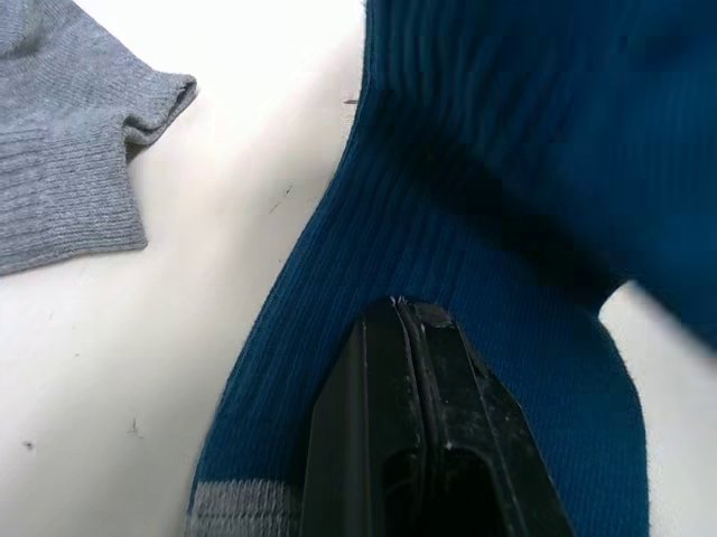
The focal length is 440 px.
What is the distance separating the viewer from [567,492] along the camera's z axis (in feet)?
0.287

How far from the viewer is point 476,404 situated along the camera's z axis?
61 mm

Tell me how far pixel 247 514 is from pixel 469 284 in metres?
0.066

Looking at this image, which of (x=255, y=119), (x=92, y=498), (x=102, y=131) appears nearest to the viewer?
(x=92, y=498)

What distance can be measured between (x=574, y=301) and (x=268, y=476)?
0.083m

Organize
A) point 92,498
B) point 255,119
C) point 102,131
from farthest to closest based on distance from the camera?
point 255,119 → point 102,131 → point 92,498

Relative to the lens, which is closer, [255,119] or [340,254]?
[340,254]

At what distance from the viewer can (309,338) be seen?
0.086m

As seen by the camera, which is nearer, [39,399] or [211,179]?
[39,399]

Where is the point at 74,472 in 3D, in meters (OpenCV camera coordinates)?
(-0.054, 0.039, 0.083)

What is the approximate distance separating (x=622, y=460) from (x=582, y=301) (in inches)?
1.48

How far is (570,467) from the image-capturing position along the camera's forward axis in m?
0.091

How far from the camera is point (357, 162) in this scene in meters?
0.103

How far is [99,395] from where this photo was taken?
0.090 metres

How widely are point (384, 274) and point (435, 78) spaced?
4.1 cm

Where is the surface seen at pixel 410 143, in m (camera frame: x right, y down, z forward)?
(0.012, -0.027, 0.097)

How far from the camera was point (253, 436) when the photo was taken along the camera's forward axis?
7.6 cm

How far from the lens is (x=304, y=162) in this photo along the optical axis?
135 mm

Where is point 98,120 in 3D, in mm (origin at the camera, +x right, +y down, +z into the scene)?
(-66, -38, 111)

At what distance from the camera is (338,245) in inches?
3.76

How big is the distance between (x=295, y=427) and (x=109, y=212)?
69mm

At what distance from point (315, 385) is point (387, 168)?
2.00 inches

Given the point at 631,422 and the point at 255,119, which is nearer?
the point at 631,422
